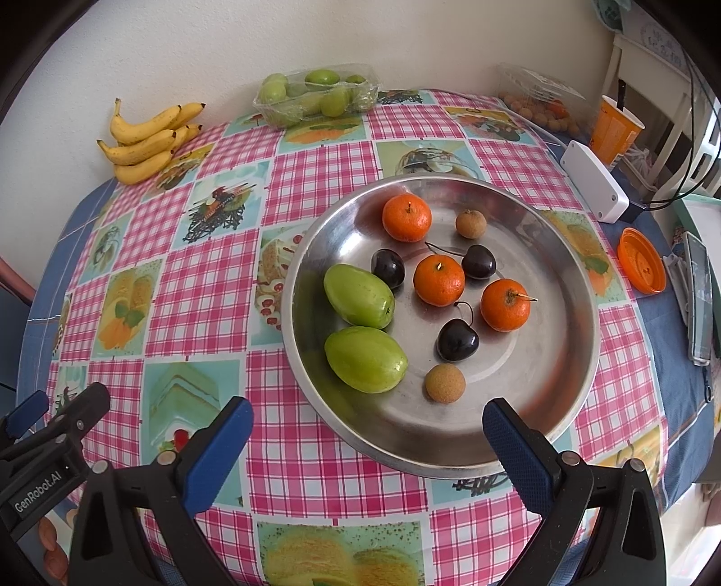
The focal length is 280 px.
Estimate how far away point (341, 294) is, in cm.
18.0
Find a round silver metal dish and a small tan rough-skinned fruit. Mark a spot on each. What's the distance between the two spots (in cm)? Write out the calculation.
Round silver metal dish: pixel (581, 289), depth ≈ 16.8 cm
Small tan rough-skinned fruit: pixel (445, 383), depth ≈ 16.4 cm
Offset across the image ≈ 13.6 cm
Depth offset = 16.8 − 16.4 = 0.4 cm
Straight-line distance = √(offset across the image² + depth offset²) = √(13.6² + 0.4²) = 13.6 cm
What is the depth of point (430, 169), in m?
0.27
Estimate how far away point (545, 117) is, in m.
0.30
